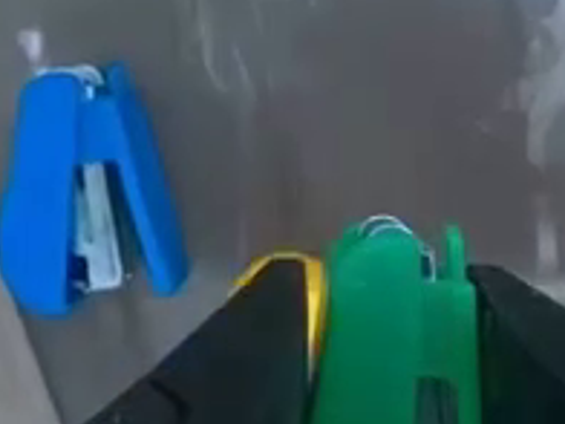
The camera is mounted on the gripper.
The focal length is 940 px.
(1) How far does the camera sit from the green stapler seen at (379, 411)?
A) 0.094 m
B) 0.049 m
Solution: A) 0.094 m
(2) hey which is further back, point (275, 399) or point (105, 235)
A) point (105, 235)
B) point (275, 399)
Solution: A) point (105, 235)
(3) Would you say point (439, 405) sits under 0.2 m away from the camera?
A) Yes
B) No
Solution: A) Yes
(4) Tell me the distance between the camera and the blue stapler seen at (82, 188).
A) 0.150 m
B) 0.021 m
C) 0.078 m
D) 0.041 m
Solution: A) 0.150 m
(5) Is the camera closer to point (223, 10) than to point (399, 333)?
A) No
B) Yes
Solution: A) No
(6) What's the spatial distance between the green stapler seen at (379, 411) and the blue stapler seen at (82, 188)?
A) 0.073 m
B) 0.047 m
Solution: A) 0.073 m
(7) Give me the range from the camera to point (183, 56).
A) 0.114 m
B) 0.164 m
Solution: B) 0.164 m
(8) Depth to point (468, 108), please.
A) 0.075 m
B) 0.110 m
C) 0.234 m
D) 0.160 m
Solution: D) 0.160 m
